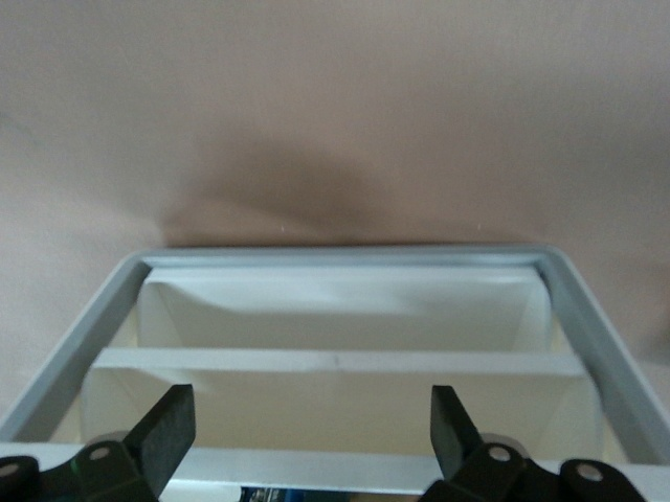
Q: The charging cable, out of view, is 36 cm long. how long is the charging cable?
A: 36 cm
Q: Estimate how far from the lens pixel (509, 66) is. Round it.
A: 19 cm
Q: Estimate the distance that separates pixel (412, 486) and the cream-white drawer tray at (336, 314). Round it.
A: 14 cm
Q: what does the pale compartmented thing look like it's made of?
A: plastic, by the look of it
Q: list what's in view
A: A cream-white compartmented unit with a grey rim, two black gripper fingers, a plain beige-brown surface, and a bit of something dark and blue at the bottom edge.
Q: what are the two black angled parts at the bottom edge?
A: gripper fingers
